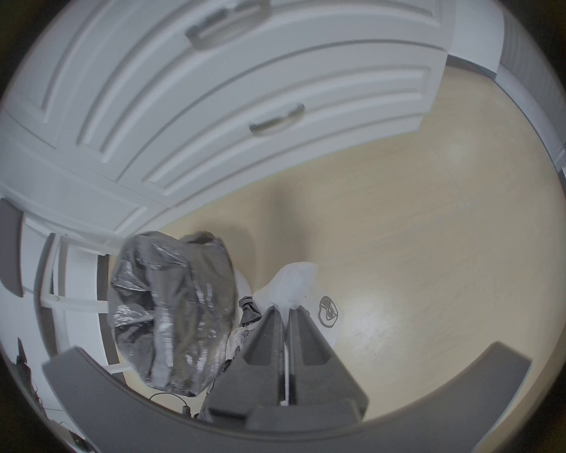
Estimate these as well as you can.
I'd like the distance from the camera to the point at (396,212). Answer: 29.6 centimeters
The point at (212,122) or the point at (387,230): which one is nearer the camera? Answer: the point at (212,122)
Where along the depth axis is the point at (414,225), counting from the camera? Answer: 27.6 centimeters
What depth does the camera see the point at (374,342) at? Answer: 23.8 centimeters
From the camera, how far is the point at (381,211)? Answer: 30.8 centimeters
i need the depth for the point at (376,156) Answer: 34.2 centimeters
